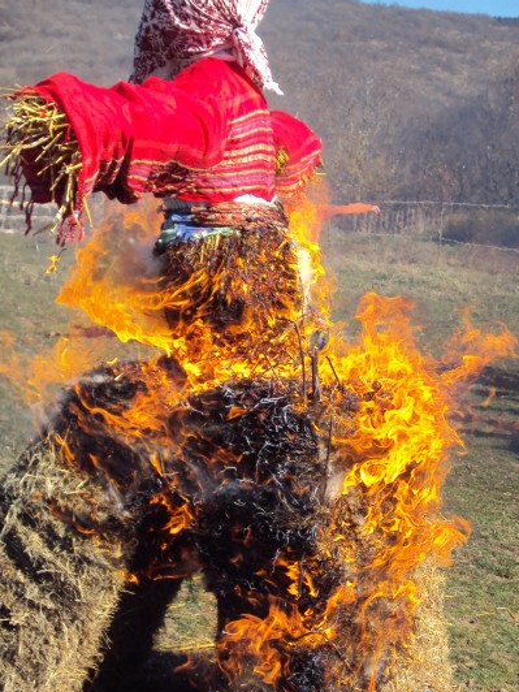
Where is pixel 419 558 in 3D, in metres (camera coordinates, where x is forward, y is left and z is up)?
(3.40, -0.49, -0.65)

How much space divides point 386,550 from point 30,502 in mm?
1187

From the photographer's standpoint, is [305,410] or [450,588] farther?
[450,588]

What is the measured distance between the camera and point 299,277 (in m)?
3.73

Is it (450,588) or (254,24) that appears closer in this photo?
(254,24)

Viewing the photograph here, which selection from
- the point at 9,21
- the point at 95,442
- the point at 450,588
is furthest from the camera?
the point at 9,21

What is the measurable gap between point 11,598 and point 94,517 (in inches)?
16.4

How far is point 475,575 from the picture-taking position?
6052 mm

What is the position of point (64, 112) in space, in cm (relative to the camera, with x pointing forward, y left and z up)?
(304, 53, 63)

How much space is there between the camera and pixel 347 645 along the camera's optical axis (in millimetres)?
3273

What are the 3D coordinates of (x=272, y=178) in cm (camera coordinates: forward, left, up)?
(381, -4, 57)

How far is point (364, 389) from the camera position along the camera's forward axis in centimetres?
353

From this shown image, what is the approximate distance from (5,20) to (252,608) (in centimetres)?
7803

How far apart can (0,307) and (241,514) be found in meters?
10.8

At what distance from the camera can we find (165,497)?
138 inches

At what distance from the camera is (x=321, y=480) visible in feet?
10.7

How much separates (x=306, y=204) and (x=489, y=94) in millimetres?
56289

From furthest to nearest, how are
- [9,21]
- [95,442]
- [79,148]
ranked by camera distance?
[9,21] → [95,442] → [79,148]

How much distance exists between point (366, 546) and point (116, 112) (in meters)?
1.45

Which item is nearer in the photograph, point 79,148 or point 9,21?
point 79,148

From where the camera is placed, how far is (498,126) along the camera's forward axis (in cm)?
4644

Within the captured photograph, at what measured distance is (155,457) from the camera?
138 inches

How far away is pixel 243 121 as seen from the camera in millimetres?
3628
